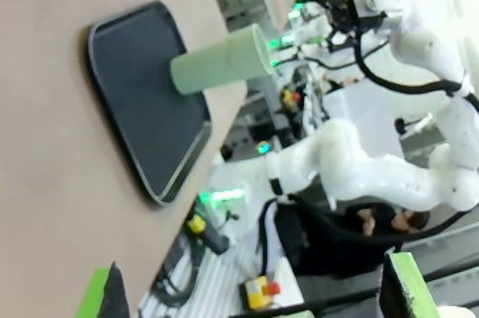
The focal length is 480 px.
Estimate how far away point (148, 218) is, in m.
0.603
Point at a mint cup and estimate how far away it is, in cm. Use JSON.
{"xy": [237, 58], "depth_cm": 76.4}
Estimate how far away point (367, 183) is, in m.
1.060
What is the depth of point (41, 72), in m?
0.481
